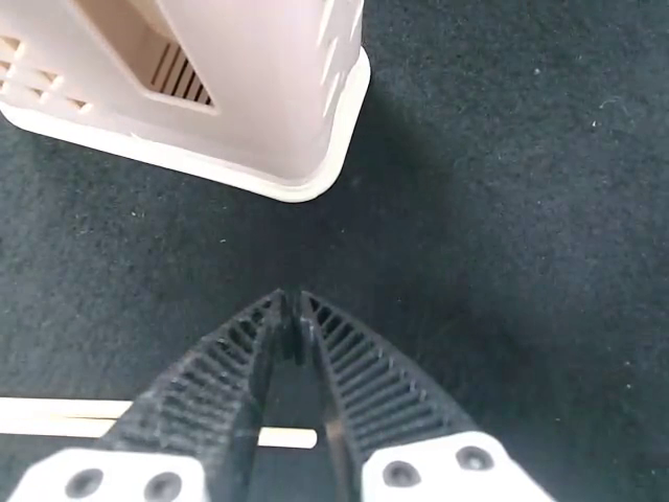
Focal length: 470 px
Quick one: the surface at (563, 473) or the surface at (385, 111), which is farther out from the camera?
Answer: I'd go with the surface at (385, 111).
How long would a straight line from the surface at (647, 446) to the surface at (199, 187) be, in m?
Answer: I get 0.173 meters.
distance the surface at (385, 111) and the surface at (563, 473)
Use m.
Answer: That's roughly 0.136 meters.
Give me the range from the camera to the surface at (454, 250). Use m.
Answer: Roughly 0.166 meters.
Can you tell me which is farther away, the surface at (279, 111) or the surface at (350, 108)?
Answer: It's the surface at (350, 108).
Estimate how far from the lens the surface at (647, 446) is. Use m.
Answer: It's roughly 0.147 meters from the lens.
Compute the depth of the surface at (199, 187) in camera coordinates. Use m.
Answer: Its depth is about 0.179 meters.
